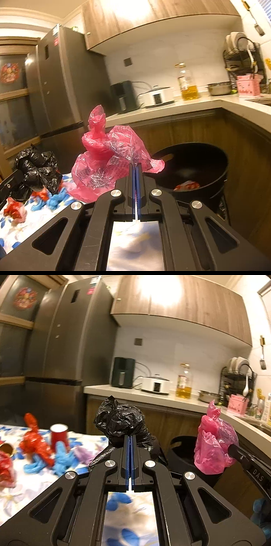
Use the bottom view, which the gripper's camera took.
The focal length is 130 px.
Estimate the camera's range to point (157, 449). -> roughly 13 cm
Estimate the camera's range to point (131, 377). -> roughly 123 cm
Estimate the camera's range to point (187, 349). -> roughly 126 cm
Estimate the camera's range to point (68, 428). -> roughly 89 cm
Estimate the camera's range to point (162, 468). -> roughly 8 cm
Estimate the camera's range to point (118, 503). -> roughly 22 cm
